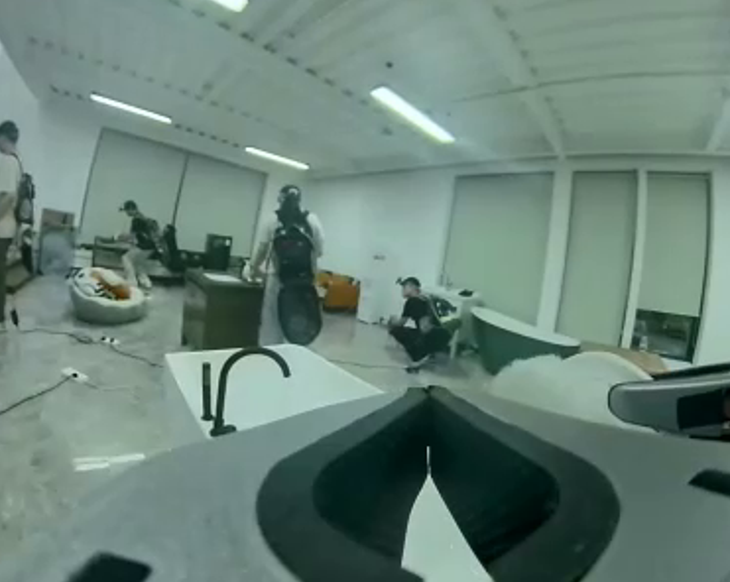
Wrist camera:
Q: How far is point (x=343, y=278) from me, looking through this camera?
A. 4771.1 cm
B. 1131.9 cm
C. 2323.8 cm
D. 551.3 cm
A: D.
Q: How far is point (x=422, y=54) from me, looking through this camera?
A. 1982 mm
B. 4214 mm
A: A.
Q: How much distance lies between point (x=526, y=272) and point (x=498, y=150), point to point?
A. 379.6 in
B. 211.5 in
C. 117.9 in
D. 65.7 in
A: D.
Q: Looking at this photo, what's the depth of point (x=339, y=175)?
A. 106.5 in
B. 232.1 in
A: B.
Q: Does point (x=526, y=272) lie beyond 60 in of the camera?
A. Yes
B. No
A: A.
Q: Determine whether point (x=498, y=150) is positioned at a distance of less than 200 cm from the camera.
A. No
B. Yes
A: A.
